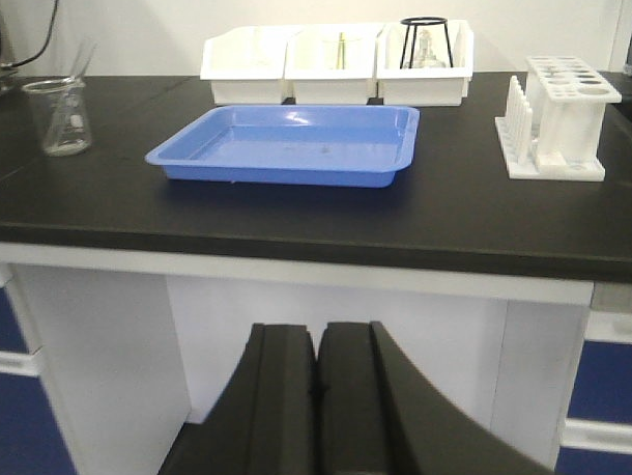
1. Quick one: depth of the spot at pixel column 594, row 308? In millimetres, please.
~490 mm
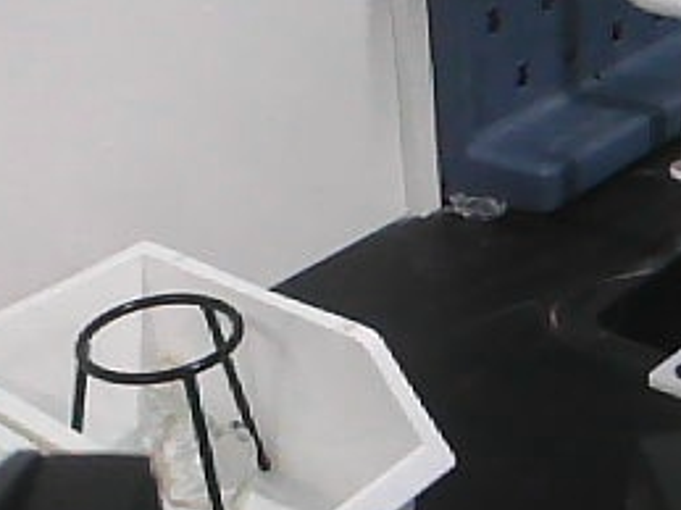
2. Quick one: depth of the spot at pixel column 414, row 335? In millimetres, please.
~869 mm
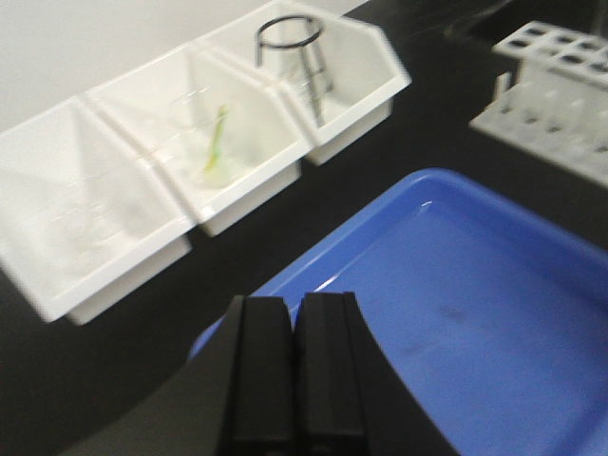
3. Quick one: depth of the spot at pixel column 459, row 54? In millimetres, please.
~711 mm
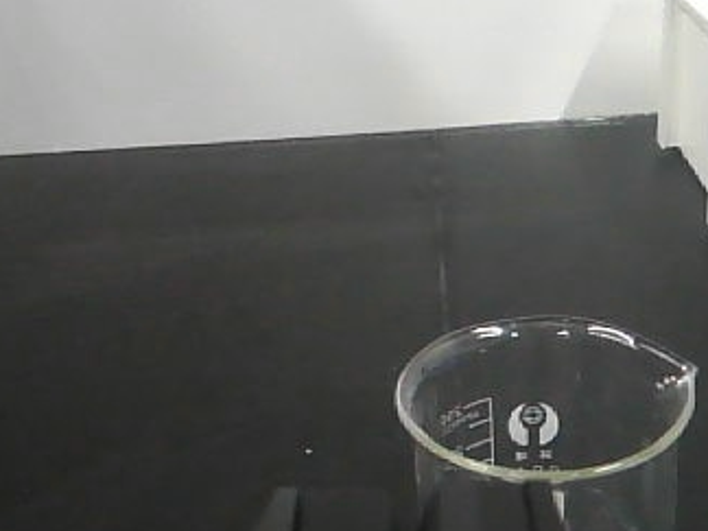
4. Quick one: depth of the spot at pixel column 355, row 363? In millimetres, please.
~494 mm
